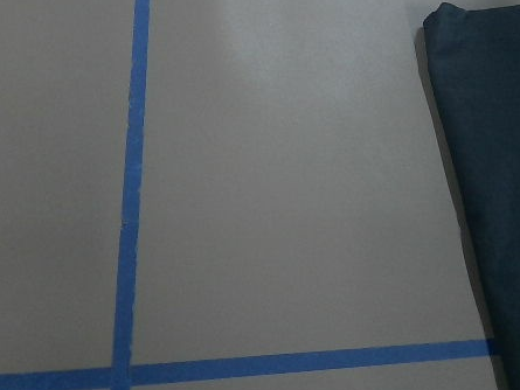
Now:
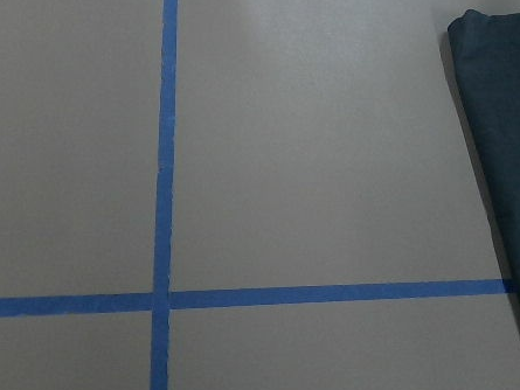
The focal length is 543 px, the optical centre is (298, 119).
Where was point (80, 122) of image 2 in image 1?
[35, 174]
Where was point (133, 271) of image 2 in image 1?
[90, 343]
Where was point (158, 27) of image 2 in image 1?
[126, 67]
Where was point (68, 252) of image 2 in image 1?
[17, 323]
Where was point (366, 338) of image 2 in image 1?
out of view
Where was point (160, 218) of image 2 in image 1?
[122, 281]
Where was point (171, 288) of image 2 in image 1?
[132, 362]
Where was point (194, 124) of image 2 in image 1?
[163, 173]
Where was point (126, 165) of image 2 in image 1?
[86, 221]
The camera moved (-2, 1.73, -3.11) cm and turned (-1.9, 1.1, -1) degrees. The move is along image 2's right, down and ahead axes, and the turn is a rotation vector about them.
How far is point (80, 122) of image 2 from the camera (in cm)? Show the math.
In image 1: (35, 174)
Lens distortion: small
With the camera's turn undone = (35, 174) rotated by (1.9, -1.1, 1) degrees = (22, 152)
Disparity in x = 22 - 80 = -58 px
Pixels from centre = 22 - 298 = -276 px
Depth = (focal length × move right - pixels from centre × move ahead) / disparity = (543 × (-2) - (-276) × (-3.11)) / (-58) = (-1086 - 858.36) / (-58) = -1944.36 / (-58) = 33.5 cm
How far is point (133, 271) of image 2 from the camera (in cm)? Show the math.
In image 1: (90, 343)
Lens distortion: small
With the camera's turn undone = (90, 343) rotated by (1.9, -1.1, 1) degrees = (77, 320)
Disparity in x = 77 - 133 = -56 px
Pixels from centre = 77 - 298 = -221 px
Depth = (focal length × move right - pixels from centre × move ahead) / disparity = (543 × (-2) - (-221) × (-3.11)) / (-56) = (-1086 - 687.31) / (-56) = -1773.31 / (-56) = 31.7 cm
